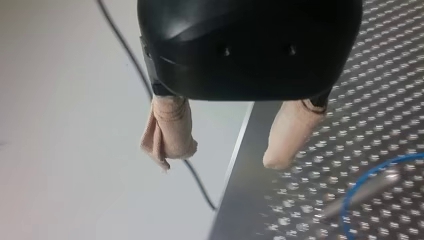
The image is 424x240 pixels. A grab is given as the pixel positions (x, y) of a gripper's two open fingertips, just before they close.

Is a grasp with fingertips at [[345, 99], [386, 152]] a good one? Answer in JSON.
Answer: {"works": false, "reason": "misses"}

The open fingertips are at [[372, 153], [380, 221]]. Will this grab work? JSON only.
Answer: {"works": true}

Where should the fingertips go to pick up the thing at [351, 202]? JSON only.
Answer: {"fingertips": [[369, 157], [373, 216]]}

